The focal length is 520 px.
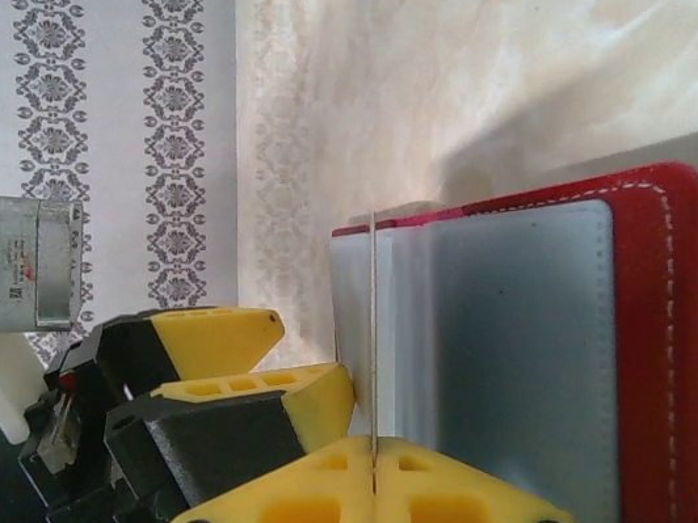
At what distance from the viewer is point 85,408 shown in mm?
194

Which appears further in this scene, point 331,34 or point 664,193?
point 331,34

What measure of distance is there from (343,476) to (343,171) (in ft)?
0.534

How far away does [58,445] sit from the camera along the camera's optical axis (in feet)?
0.503

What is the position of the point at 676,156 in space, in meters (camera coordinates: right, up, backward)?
(0.047, 0.015, -0.071)

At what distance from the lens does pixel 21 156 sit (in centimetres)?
60.3

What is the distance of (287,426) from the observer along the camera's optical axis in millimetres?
149

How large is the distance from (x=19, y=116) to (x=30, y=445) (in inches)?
22.31

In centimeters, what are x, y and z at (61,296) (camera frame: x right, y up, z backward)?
(-9.1, -1.1, -16.7)

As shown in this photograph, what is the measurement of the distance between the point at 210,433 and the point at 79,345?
4.94 inches

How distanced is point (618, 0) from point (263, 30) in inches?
14.93

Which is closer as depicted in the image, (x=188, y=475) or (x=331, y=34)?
(x=188, y=475)

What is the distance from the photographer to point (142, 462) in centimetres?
13.8

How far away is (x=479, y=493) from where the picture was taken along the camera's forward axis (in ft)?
0.227

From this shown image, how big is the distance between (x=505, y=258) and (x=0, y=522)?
0.174m

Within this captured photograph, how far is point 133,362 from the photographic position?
0.808 feet

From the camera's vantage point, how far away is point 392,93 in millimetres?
169

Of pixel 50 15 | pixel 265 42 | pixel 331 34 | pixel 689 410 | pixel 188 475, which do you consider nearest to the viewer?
pixel 689 410

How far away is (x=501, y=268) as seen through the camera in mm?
98

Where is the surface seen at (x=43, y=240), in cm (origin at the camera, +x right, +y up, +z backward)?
(-9.6, 0.7, -16.6)

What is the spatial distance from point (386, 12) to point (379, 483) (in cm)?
15.2

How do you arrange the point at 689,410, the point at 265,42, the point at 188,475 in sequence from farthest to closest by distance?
the point at 265,42, the point at 188,475, the point at 689,410

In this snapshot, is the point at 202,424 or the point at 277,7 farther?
the point at 277,7
